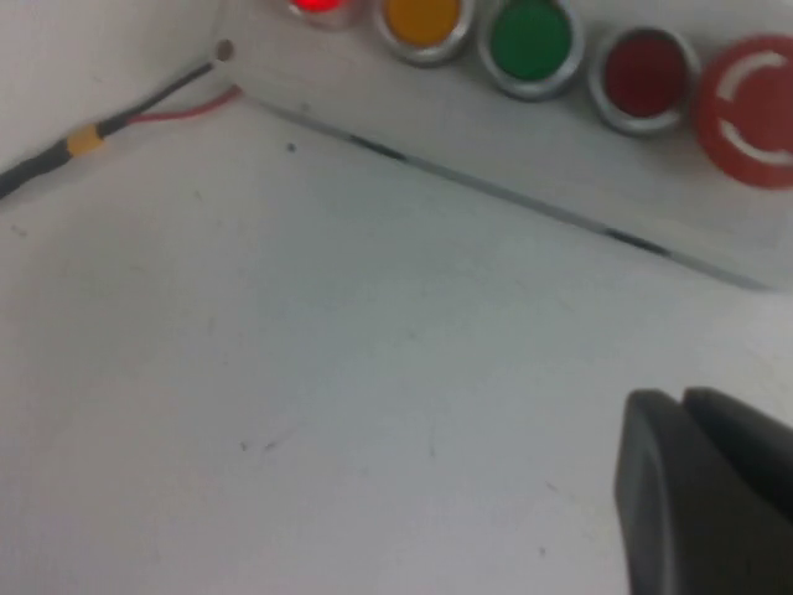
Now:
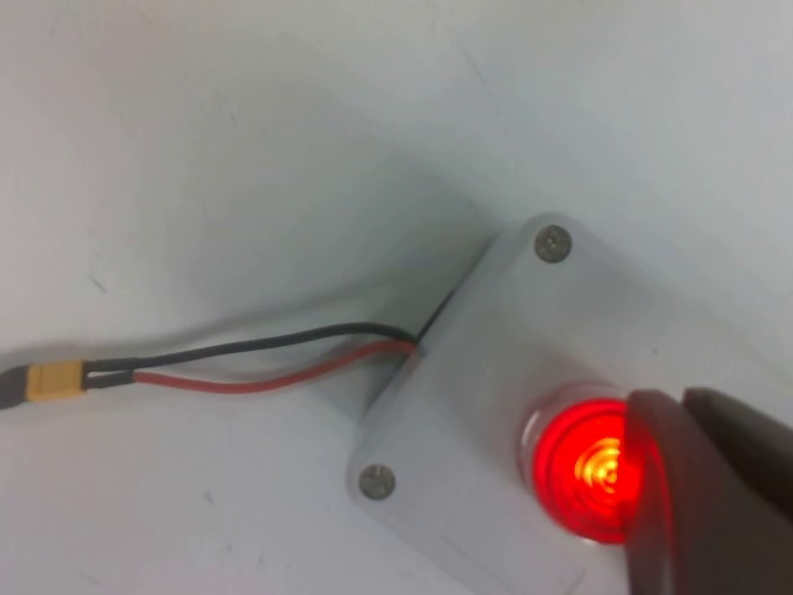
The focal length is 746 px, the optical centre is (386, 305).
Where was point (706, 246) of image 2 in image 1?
out of view
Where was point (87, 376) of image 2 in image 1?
[100, 131]
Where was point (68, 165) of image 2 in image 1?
[63, 10]
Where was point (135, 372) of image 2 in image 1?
[129, 119]
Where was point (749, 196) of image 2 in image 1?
out of view
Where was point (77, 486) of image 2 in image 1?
[112, 208]
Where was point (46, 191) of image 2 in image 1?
[54, 31]
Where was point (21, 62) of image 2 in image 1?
out of view
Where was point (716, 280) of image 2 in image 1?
out of view
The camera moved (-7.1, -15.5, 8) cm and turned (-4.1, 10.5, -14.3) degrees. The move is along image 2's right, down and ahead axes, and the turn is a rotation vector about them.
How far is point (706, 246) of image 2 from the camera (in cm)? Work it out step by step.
Match in image 1: out of view, so can't triangulate
Depth ≈ 21.7 cm
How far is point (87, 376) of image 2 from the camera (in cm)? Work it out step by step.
Match in image 1: (100, 131)
Lens distortion: small
With the camera's turn undone = (100, 131) rotated by (4.1, -10.5, 14.3) degrees = (-11, -36)
Parallax in y = -36 - 376 = -412 px
Pixels from centre = -36 - 305 = -341 px
Depth = (focal length * move down - pixels from centre * move ahead) / parallax = (746 * (-15.5) - (-341) * 8) / (-412) = (-11563 - (-2728)) / (-412) = -8835 / (-412) = 21.4 cm
